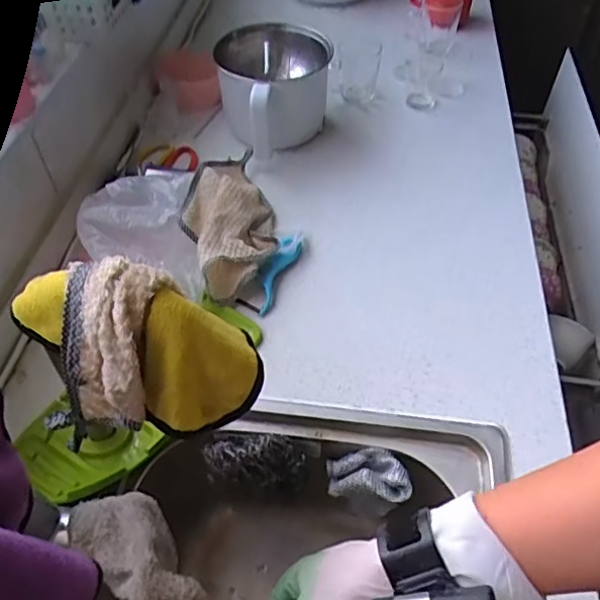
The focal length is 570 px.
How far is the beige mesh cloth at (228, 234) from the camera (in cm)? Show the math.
Opposite edges: (203, 162), (248, 282)
Real size ≈ 15.9 cm
Size in pixels = √((248 - 203)² + (282 - 162)²) = 128 px
Depth = focal length · real size / size in pixels = 570 · 15.9 / 128 = 70.8 cm
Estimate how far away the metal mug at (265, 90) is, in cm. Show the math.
Opposite edges: (264, 22), (264, 158)
Real size ≈ 19.2 cm
Size in pixels = 158 - 22 = 136 px
Depth = focal length · real size / size in pixels = 570 · 19.2 / 136 = 80.5 cm
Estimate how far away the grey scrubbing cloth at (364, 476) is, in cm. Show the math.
Opposite edges: (326, 469), (410, 479)
Real size ≈ 8.2 cm
Size in pixels = √((410 - 326)² + (479 - 469)²) = 85 px
Depth = focal length · real size / size in pixels = 570 · 8.2 / 85 = 55.0 cm
